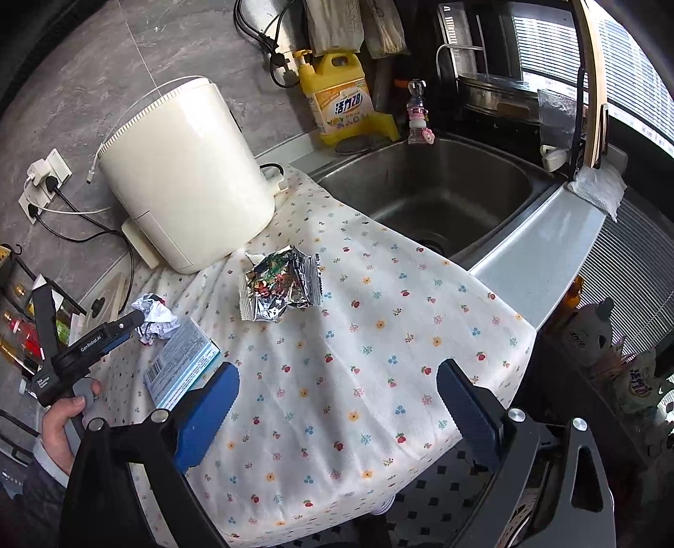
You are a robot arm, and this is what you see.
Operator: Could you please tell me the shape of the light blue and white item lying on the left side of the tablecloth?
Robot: It is a rectangular box.
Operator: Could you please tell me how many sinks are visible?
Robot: There is one sink.
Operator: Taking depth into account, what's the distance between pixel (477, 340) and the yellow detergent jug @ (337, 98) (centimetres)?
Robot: Somewhere around 51.8 cm.
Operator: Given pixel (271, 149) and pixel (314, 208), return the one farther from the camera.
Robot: Pixel (271, 149) is the more distant one.
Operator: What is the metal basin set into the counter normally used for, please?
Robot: Washing dishes and food
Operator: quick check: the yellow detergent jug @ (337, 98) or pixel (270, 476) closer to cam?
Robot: Pixel (270, 476), by the look of it.
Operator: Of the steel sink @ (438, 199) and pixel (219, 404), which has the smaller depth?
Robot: Pixel (219, 404) is nearer.
